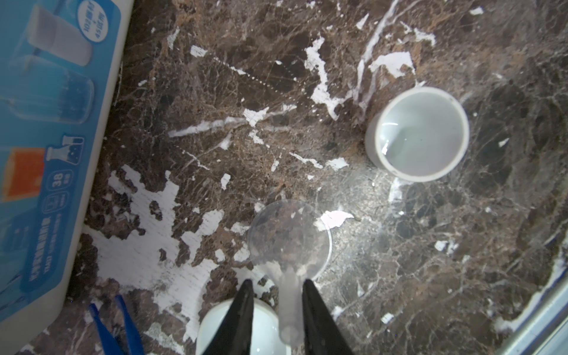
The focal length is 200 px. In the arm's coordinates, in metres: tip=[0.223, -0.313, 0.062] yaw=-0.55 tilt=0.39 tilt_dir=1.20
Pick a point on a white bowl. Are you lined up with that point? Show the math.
White bowl: pixel (264, 328)
Going straight down, the gripper lands at: (279, 243)
Gap right in the picture ≈ -0.010 m
Gap up in the picture ≈ -0.051 m
Picture right, in the arm's axes = (cos(yaw), sin(yaw)) = (cos(-0.55), sin(-0.55)) = (0.853, -0.523)
Picture up, in the arm's axes = (-sin(yaw), cos(yaw)) = (0.523, 0.853)
Move = gap right * picture right + gap up * picture up = -0.010 * (0.853, -0.523) + (-0.051) * (0.523, 0.853) = (-0.035, -0.038) m
New position = tip + move = (0.223, -0.313) + (-0.035, -0.038) = (0.188, -0.351) m
Distance to move = sqrt((-0.035)^2 + (-0.038)^2) = 0.052 m
Lined up (within 0.02 m)? 0.052 >= 0.02, so no
